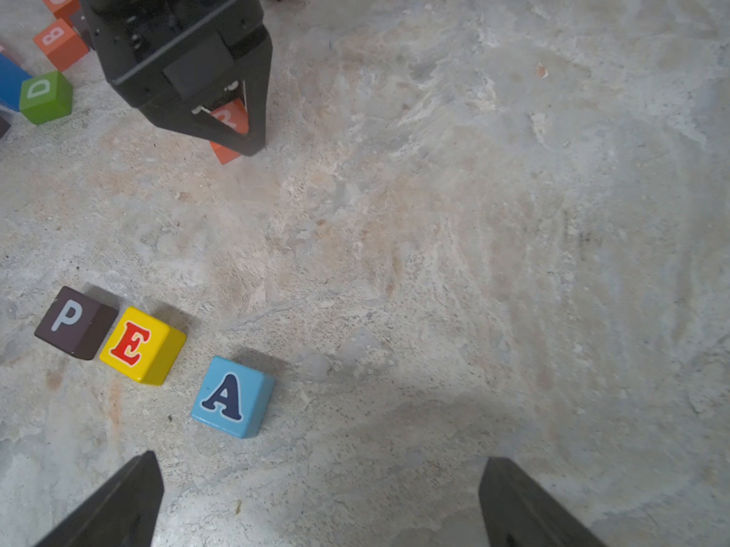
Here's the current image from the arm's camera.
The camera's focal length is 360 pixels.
> If the wrist camera were remounted upside down, on which side of the gripper would the green block located at column 48, row 90 show up in its photos, right or left?
right
> In the camera's view, would moving the gripper a little to the right bring it sideways nearer to the blue block located at column 233, row 399?
no
> To help someone find the blue block located at column 233, row 399, should I tell them to look right of the green block located at column 48, row 90 in the image?
yes
> If a ripple spread out evenly in all directions from the camera, which object would it pass first, the blue block located at column 233, row 399 or the green block located at column 48, row 90?
the blue block
